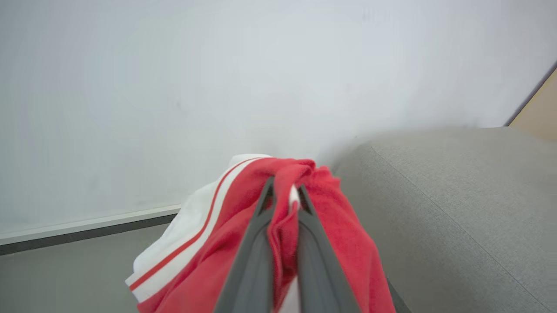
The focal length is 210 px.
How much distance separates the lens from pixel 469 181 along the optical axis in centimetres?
46.6

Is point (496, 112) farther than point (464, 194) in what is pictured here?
Yes

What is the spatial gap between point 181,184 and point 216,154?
5.09 inches

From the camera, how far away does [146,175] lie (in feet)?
1.70

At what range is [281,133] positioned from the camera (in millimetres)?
606

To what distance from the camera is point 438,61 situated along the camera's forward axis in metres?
0.67

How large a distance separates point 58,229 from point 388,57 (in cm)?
97.2

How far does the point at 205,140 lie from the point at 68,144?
265 millimetres

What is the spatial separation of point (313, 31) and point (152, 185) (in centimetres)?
53.4

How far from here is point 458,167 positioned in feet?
1.65

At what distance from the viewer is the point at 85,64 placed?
336 millimetres

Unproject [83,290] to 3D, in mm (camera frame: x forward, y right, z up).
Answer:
(461, -451, -287)

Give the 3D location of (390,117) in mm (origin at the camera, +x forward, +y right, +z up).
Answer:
(758, 404, 178)

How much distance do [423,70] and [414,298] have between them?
2.169 ft

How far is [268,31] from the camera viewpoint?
1.385ft

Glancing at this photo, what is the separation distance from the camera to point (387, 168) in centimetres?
52.7

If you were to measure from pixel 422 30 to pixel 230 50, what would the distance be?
538mm

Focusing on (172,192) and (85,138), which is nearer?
(85,138)

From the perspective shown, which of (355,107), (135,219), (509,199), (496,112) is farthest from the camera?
(496,112)

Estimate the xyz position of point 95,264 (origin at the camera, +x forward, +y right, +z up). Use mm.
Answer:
(509, -458, -245)

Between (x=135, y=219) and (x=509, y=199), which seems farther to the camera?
(x=135, y=219)

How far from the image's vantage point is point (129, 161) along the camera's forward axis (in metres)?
0.47

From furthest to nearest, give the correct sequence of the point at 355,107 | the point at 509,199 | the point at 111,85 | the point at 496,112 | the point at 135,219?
1. the point at 496,112
2. the point at 355,107
3. the point at 135,219
4. the point at 509,199
5. the point at 111,85
